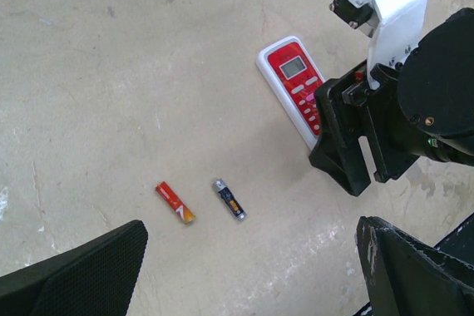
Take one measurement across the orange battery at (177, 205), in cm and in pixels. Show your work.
Physical size ≈ 4.3 cm
Edge pixels: (158, 183), (191, 221)
Apparent size = sqrt((191 - 158)^2 + (221 - 183)^2) = 50 px
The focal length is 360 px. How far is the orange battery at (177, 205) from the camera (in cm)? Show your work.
Distance = focal length * physical size / apparent size = 360 * 4.3 / 50 = 31.0 cm
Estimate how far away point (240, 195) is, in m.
0.341
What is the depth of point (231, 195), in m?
0.329
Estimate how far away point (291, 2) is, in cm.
39.2
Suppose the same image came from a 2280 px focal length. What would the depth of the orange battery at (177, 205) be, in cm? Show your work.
Distance = focal length * physical size / apparent size = 2280 * 4.3 / 50 = 196.1 cm
